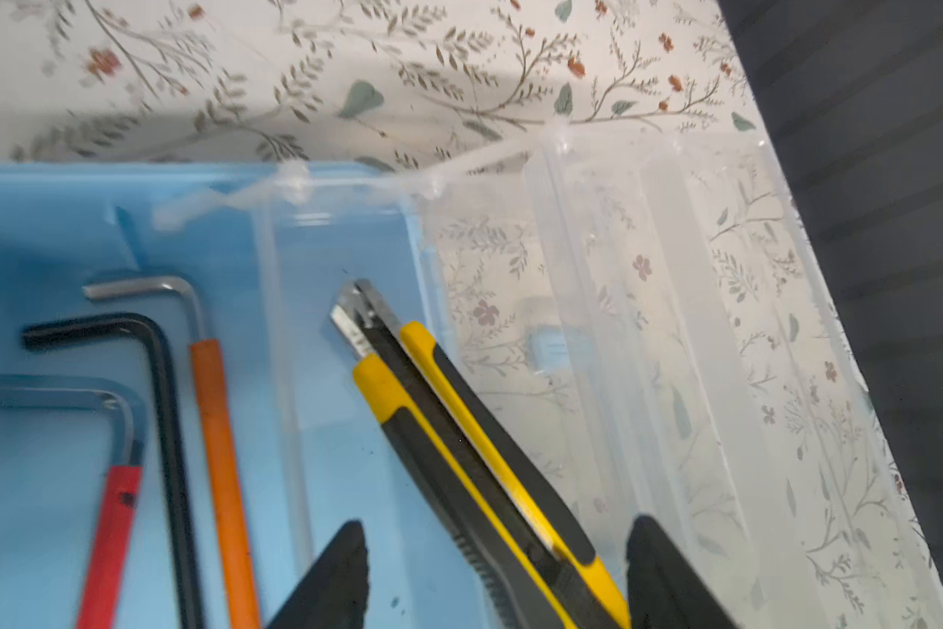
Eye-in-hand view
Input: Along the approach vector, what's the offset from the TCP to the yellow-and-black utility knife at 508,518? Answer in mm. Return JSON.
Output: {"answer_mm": 48}
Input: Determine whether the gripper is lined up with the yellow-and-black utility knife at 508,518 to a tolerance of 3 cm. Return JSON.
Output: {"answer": false}
